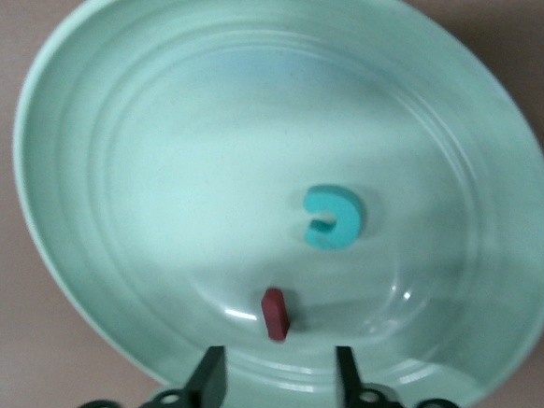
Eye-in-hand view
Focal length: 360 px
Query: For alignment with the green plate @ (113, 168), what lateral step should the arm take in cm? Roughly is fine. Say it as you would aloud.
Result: six centimetres to the left
